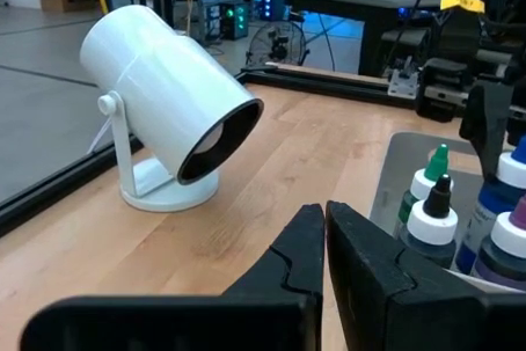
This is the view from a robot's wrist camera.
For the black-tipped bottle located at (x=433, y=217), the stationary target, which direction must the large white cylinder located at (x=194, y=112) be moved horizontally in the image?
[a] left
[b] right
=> [b]
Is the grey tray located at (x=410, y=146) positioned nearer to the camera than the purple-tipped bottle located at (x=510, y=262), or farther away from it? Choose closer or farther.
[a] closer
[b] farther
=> [b]
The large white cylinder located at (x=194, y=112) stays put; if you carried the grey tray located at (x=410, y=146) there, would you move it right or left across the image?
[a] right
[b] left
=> [b]
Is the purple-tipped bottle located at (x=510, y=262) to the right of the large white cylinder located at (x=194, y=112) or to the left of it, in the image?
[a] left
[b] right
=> [b]
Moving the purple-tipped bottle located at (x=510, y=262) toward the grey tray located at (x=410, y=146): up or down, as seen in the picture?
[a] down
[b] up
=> [b]
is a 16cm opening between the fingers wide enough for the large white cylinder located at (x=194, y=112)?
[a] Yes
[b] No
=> [a]
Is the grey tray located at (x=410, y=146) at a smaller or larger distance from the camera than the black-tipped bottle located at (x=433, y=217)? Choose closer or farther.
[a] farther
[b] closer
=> [a]
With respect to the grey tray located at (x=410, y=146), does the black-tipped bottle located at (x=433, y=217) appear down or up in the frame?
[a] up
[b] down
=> [b]
